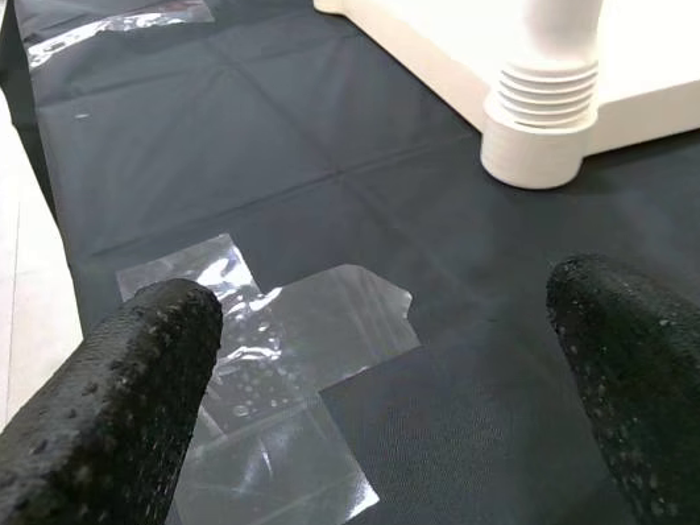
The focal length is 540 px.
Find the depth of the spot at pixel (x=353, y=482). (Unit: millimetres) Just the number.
167
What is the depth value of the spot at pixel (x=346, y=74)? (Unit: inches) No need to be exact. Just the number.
15
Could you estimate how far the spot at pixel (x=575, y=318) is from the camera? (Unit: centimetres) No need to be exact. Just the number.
9
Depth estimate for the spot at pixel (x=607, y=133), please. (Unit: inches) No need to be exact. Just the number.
11
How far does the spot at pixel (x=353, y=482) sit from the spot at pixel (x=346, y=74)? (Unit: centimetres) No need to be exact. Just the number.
30
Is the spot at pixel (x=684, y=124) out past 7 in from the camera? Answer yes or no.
Yes.
